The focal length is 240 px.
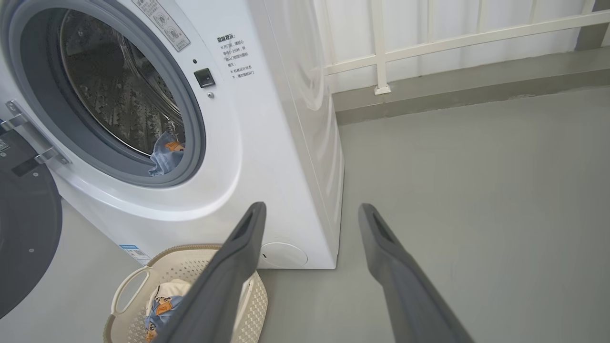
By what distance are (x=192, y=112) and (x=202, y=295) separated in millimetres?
328

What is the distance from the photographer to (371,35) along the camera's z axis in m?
0.965

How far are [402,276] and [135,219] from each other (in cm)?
60.3

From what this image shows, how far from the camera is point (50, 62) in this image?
1.219 ft

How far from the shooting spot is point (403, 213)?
0.605 metres

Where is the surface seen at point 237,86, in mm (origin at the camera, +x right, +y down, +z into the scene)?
(-81, -103, 287)

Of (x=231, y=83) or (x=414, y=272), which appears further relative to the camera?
(x=231, y=83)

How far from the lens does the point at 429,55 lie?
102.7 cm

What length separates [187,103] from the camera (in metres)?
0.331

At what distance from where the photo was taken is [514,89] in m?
0.857

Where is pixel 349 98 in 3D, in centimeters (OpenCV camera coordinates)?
(21.5, -33.8, 109.8)

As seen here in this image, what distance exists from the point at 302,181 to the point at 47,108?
0.458m

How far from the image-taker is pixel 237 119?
31.8 cm

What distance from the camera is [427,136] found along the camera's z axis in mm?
842

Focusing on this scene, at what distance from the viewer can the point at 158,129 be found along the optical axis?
55.6 cm

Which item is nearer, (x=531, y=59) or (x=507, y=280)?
(x=507, y=280)

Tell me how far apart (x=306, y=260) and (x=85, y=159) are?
18.96 inches

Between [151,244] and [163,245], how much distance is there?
3.4 cm

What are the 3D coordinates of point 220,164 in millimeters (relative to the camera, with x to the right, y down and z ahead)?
(-137, -12, 393)

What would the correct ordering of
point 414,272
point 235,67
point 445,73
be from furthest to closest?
point 445,73
point 235,67
point 414,272

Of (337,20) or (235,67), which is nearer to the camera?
(235,67)

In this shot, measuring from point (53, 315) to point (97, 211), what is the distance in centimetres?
43.4

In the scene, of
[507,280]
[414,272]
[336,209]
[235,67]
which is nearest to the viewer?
[414,272]
